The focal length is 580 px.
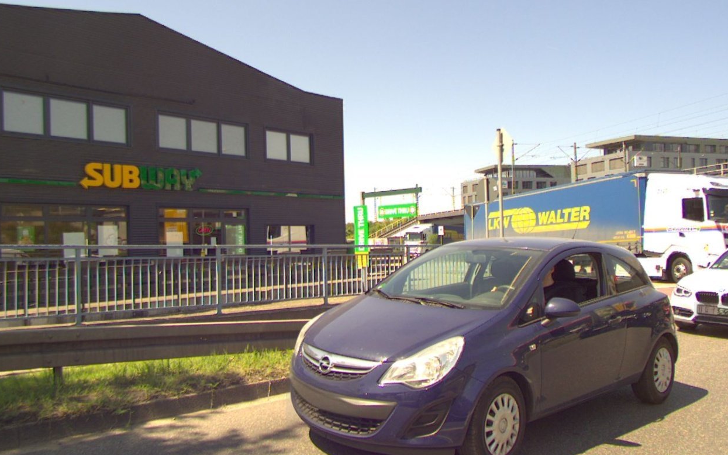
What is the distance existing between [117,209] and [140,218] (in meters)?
2.60

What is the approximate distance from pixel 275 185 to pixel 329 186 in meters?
2.85

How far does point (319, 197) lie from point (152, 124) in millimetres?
7428

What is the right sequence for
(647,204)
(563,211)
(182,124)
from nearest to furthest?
(182,124) < (647,204) < (563,211)

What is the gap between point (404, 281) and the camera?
5.32 metres

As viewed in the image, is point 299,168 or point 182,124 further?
point 299,168

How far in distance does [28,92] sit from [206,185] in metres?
5.87

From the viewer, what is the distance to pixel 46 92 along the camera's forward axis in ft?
49.7

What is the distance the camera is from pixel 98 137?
53.5ft

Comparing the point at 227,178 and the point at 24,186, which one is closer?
the point at 24,186

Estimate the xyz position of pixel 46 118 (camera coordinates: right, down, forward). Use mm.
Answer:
(-8669, -2860, 15158)

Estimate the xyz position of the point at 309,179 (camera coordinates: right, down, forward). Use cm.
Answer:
(-213, -180, 2240)

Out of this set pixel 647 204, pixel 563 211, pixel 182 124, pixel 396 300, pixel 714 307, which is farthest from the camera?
pixel 563 211

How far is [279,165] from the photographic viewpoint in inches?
841

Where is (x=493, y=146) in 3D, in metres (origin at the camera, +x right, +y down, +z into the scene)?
(2.10, -1.27, 9.73)

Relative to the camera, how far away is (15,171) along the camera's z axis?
47.4 feet

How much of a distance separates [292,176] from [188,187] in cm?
467

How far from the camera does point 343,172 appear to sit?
23.9 metres

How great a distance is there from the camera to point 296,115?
22.0m

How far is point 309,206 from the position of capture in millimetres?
22363

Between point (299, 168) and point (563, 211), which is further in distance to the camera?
point (563, 211)

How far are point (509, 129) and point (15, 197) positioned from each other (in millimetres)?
12394

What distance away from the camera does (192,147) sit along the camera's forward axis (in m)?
18.7
